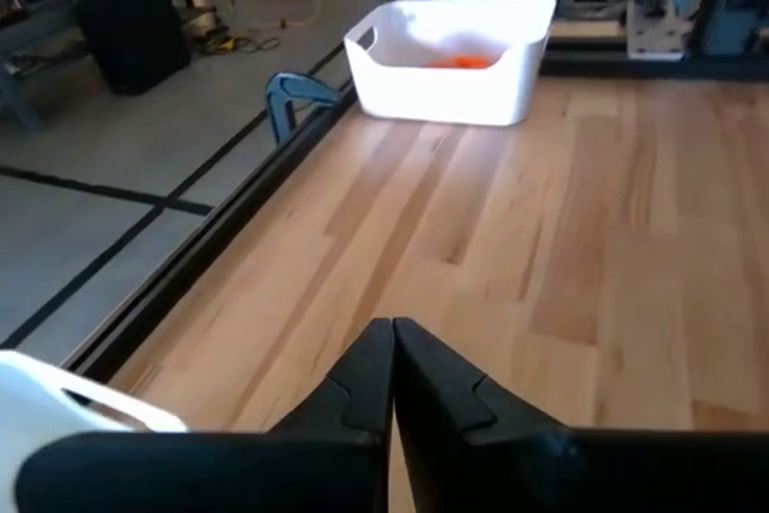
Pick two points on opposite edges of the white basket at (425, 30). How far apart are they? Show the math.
Actual span ≈ 18.3 cm
Edges: (349, 62), (539, 62)
Span in pixels = 539 − 349 = 190 px
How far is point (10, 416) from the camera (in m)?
0.223
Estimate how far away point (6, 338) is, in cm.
156.8
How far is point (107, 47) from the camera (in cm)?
300.2
